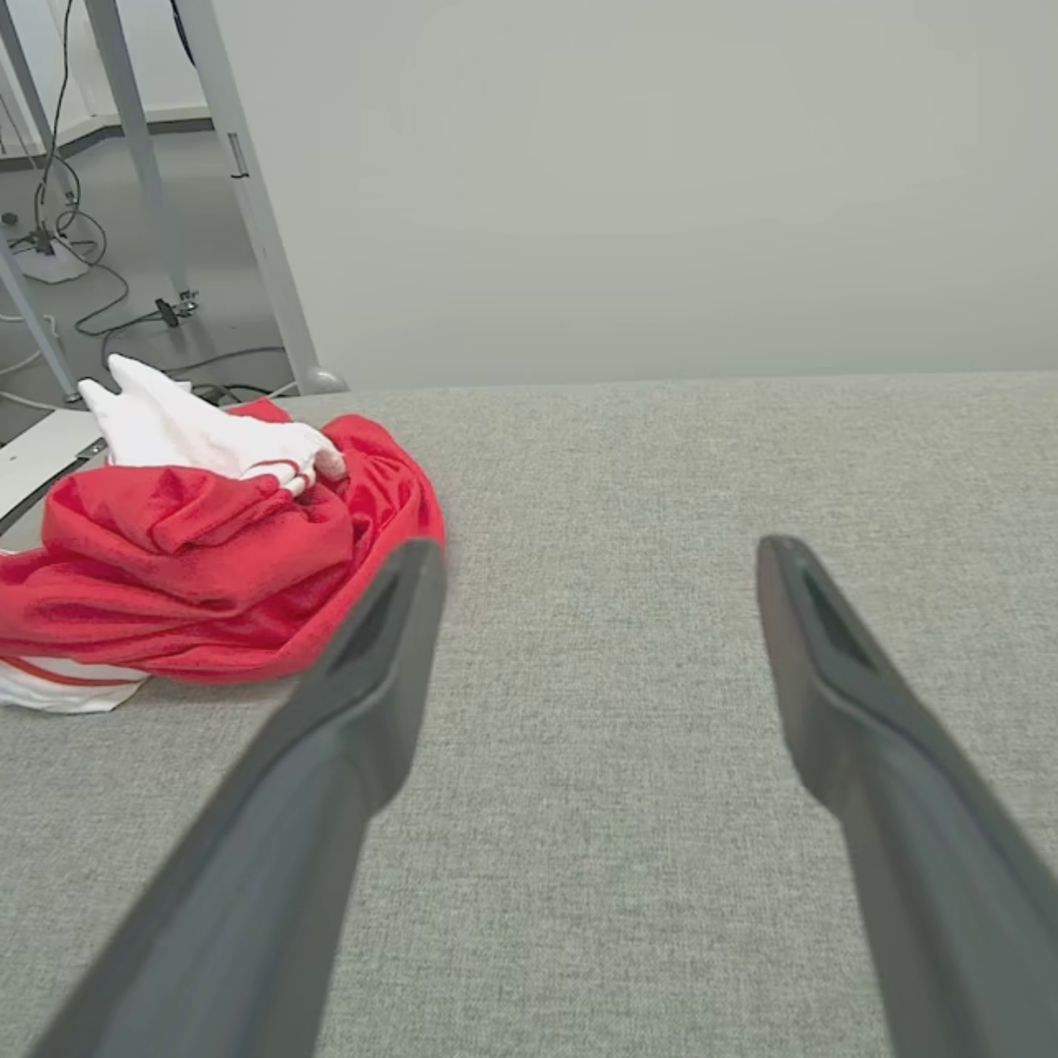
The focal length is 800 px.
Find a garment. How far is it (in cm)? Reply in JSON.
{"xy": [191, 580], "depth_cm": 25.9}
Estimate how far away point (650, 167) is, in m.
0.60
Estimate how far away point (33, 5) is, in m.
2.33
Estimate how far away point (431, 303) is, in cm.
69.9
